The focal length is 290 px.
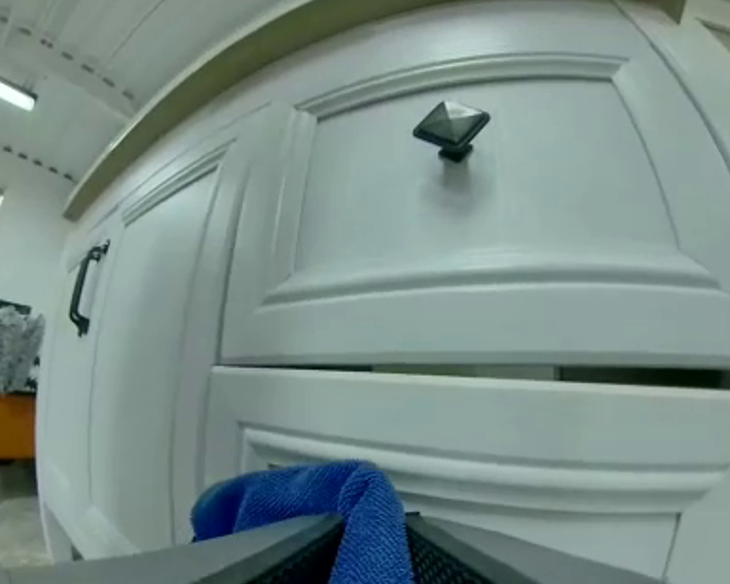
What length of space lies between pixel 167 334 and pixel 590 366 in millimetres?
259

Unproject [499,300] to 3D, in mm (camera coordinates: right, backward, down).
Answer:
(53, -107, 2)

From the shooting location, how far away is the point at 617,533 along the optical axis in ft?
0.187

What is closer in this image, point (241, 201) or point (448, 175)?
point (448, 175)

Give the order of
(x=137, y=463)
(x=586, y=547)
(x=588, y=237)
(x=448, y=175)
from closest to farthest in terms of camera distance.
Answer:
1. (x=586, y=547)
2. (x=588, y=237)
3. (x=448, y=175)
4. (x=137, y=463)

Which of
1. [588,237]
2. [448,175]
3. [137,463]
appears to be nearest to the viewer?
[588,237]

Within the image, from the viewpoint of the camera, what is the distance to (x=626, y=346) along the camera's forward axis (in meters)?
0.082

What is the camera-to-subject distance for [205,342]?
0.546ft

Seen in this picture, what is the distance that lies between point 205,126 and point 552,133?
325 millimetres

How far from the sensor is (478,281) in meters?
0.114

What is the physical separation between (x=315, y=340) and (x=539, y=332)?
96 mm

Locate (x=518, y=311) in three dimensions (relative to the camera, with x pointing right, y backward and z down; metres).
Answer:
(0.059, -0.102, 0.006)

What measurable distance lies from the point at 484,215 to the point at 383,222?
0.158 feet

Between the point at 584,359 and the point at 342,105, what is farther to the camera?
the point at 342,105

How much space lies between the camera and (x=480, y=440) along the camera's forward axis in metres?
0.089

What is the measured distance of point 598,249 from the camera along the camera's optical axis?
0.102 m

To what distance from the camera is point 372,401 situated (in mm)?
110

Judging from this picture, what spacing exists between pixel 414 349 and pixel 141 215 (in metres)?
0.358

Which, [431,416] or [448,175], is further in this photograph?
[448,175]

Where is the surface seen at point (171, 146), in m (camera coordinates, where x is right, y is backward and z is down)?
(-0.235, -0.318, -0.192)

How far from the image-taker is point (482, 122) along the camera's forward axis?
5.02 inches

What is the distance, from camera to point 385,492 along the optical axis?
8.6cm

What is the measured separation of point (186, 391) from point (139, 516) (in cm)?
13.7
